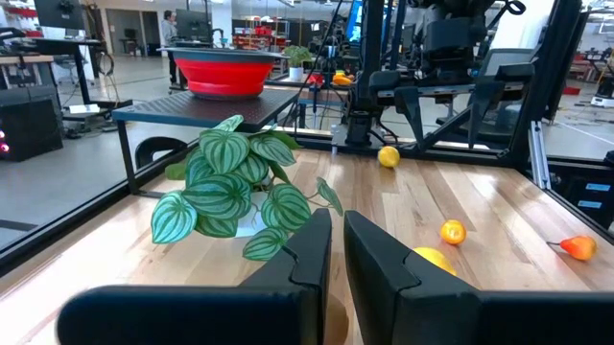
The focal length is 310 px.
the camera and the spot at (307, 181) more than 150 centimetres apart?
Nope

